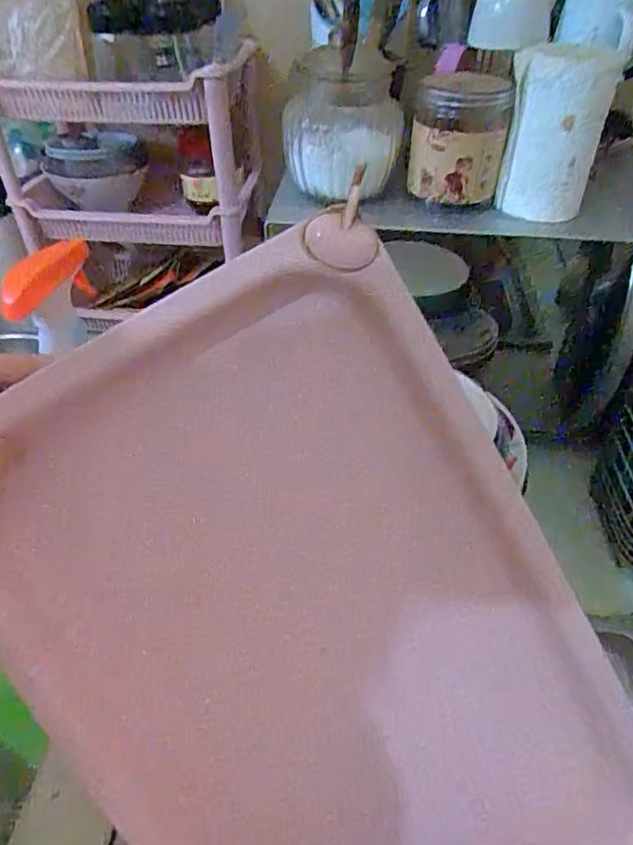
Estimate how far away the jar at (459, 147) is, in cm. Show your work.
Edge pixels: (459, 72), (459, 207)
Physical size ≈ 12.4 cm
Apparent size = 207 - 72 = 135 px
Focal length ≈ 560 px
Distance from the camera = focal length × physical size / apparent size = 560 × 12.4 / 135 = 51.4 cm
